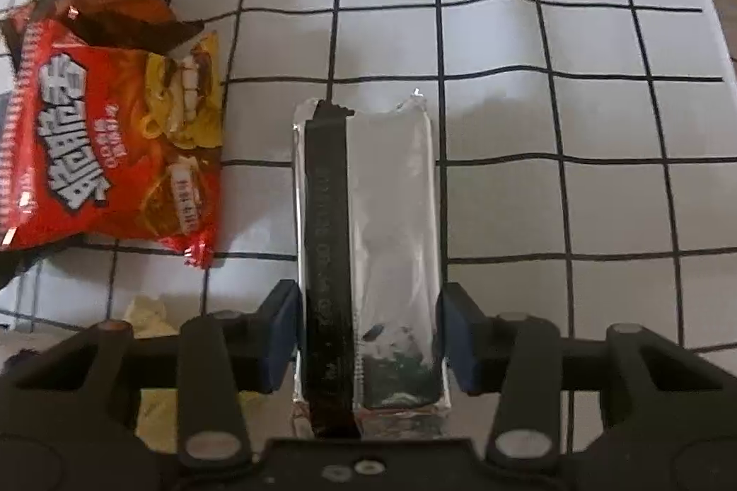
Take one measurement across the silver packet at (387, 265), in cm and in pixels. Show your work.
Real size ≈ 3.7 cm
Edge pixels: (298, 266), (440, 265)
Apparent size = √((440 - 298)² + (266 - 265)²) = 142 px
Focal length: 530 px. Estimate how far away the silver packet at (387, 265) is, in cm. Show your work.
Distance = focal length × real size / apparent size = 530 × 3.7 / 142 = 13.8 cm
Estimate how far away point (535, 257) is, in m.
0.182
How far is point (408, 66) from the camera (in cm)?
21.8
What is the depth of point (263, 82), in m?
0.224
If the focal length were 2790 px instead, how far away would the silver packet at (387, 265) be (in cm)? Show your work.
Distance = focal length × real size / apparent size = 2790 × 3.7 / 142 = 72.7 cm
